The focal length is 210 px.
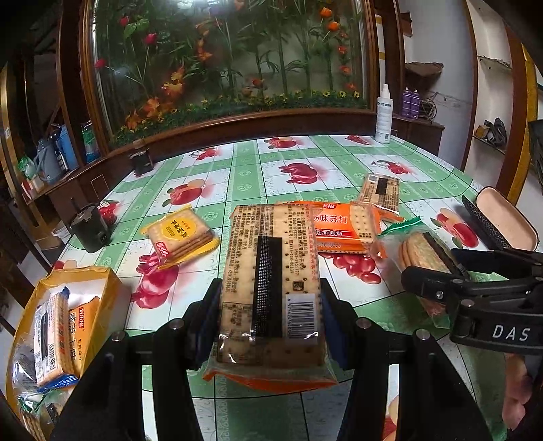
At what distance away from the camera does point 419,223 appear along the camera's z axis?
6.59 inches

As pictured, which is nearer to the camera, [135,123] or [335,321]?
[335,321]

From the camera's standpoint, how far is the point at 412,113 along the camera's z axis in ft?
3.298

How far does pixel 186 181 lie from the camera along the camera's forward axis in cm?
38.3

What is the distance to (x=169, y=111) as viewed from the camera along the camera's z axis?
986 mm

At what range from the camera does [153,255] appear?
227 mm

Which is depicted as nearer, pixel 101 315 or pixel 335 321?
pixel 335 321

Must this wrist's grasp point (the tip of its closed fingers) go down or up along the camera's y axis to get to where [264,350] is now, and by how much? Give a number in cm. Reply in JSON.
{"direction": "down", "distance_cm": 2.3}

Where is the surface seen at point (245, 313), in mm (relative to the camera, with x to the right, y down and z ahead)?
(-12, 42, 96)

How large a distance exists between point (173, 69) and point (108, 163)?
714mm

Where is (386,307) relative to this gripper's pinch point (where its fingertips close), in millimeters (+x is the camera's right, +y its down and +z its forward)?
(100, 34, 20)

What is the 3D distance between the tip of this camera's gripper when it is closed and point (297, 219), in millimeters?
44

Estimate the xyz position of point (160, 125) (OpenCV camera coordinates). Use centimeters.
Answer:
(-65.7, -61.3, 101.5)

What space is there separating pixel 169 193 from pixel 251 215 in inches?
11.03

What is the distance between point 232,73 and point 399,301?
1.289 m

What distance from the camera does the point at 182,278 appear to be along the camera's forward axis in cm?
19.9

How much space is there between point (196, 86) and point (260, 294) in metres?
1.262

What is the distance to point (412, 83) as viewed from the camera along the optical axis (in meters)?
0.945

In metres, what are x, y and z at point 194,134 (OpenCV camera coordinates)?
(-0.432, -0.533, 1.048)

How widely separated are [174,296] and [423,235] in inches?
9.28

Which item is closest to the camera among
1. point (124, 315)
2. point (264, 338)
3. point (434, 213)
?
point (264, 338)

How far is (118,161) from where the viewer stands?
40.59 inches

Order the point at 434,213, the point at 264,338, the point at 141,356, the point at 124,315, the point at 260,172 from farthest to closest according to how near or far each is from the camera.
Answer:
the point at 260,172 → the point at 434,213 → the point at 124,315 → the point at 264,338 → the point at 141,356

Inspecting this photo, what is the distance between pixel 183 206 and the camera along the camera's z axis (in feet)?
1.016

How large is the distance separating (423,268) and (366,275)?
0.074m

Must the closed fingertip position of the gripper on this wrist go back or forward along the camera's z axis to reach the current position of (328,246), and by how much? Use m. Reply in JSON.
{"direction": "forward", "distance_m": 0.060}

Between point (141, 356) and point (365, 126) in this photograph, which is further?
point (365, 126)
